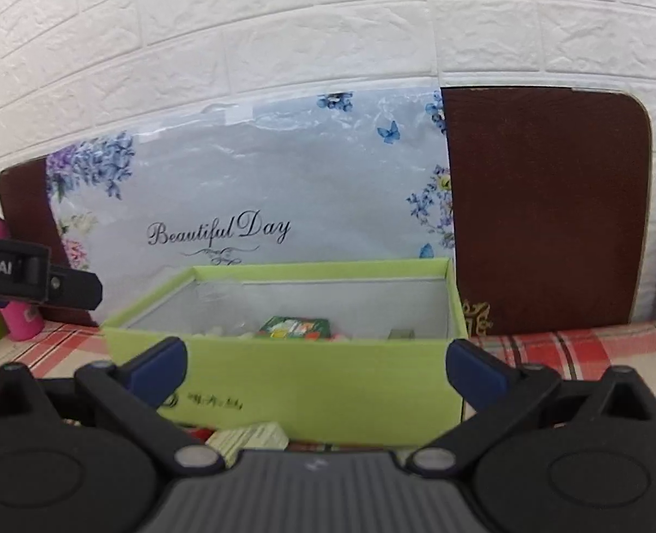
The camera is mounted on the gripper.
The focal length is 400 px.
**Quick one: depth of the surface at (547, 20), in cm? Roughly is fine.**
28 cm

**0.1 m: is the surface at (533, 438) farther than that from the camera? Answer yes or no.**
No

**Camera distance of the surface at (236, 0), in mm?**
326 mm

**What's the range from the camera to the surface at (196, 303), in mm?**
434 mm

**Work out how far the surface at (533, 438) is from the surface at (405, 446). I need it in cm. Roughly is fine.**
23 cm

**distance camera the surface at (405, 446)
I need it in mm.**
266 mm

